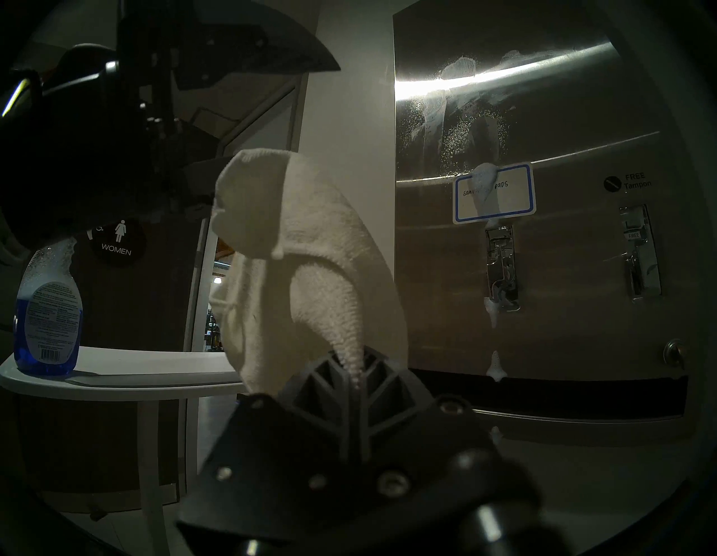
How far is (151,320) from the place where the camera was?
1.414m

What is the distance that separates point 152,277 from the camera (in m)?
1.440

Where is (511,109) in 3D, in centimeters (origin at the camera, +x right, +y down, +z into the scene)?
(17.7, -18.7, 27.5)

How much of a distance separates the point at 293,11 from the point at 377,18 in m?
1.089

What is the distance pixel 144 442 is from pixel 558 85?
5.843 feet

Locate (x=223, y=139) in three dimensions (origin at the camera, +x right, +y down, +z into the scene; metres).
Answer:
(-0.935, -0.982, 1.842)

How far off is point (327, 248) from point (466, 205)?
221 millimetres

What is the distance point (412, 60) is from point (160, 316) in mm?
1715

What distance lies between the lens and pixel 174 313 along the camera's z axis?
153.3 centimetres

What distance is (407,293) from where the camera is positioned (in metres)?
0.319

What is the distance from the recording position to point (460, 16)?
339mm

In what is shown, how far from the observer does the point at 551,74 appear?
247mm

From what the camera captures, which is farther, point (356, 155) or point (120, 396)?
point (356, 155)

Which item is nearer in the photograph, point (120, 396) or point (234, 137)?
point (120, 396)

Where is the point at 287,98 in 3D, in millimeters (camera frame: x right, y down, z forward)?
(-386, -1037, 1494)

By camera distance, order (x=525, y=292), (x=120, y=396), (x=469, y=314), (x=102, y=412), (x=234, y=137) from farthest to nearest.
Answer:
1. (x=234, y=137)
2. (x=102, y=412)
3. (x=120, y=396)
4. (x=469, y=314)
5. (x=525, y=292)

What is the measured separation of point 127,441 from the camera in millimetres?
1204

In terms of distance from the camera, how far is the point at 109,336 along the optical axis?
1219 mm

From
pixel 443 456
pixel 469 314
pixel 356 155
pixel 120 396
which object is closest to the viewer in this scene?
pixel 443 456

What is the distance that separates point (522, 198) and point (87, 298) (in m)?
1.759

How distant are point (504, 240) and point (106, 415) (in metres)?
1.845

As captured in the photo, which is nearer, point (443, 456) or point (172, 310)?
point (443, 456)

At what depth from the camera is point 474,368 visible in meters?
0.257
